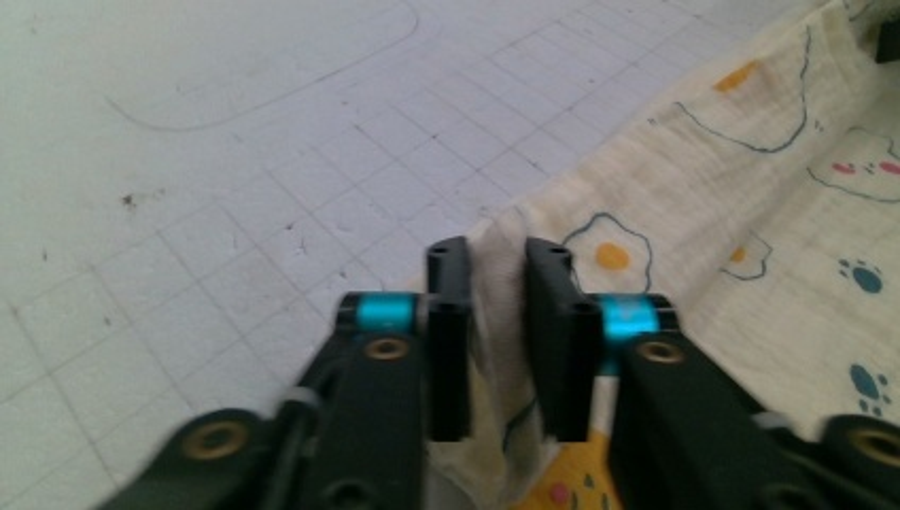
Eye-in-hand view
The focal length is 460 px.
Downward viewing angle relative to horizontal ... 54°
